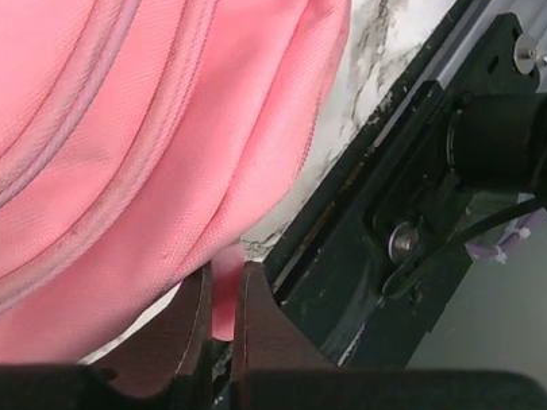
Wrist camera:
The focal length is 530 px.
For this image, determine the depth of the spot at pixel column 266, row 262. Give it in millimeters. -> around 285 mm
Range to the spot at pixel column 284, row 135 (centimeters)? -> around 12.9 cm
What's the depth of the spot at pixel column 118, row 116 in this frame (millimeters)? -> around 122 mm
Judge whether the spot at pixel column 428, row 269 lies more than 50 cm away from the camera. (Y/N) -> N
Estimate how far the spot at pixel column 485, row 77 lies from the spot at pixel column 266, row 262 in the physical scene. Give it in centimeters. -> around 21.4 cm
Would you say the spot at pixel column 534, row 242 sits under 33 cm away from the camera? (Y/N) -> N
